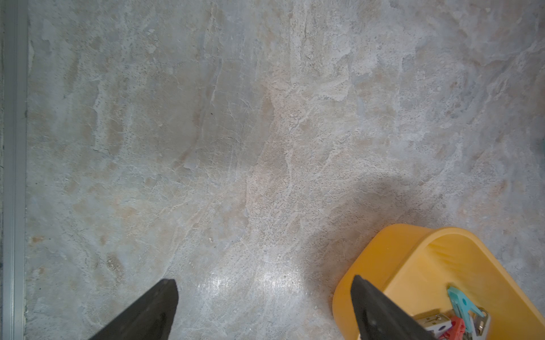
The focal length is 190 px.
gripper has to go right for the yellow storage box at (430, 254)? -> Yep
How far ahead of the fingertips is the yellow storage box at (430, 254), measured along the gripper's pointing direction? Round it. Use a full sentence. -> Along the gripper's pointing direction, the yellow storage box at (430, 254) lies ahead of the fingertips by 11 centimeters.
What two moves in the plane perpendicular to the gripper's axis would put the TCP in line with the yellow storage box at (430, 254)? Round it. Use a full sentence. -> The sideways and vertical offset from the gripper's axis to the yellow storage box at (430, 254) is 20 centimeters to the right and 10 centimeters down.
